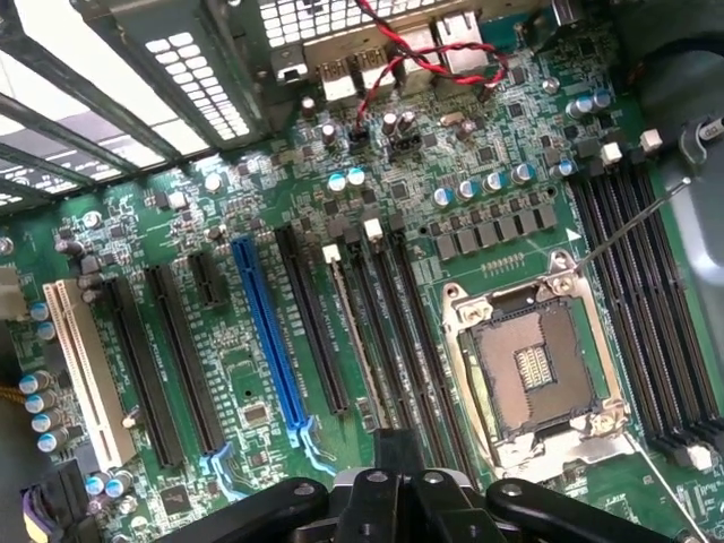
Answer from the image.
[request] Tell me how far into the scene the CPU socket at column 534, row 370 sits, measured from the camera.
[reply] 218 mm
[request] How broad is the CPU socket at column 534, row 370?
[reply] 77 mm
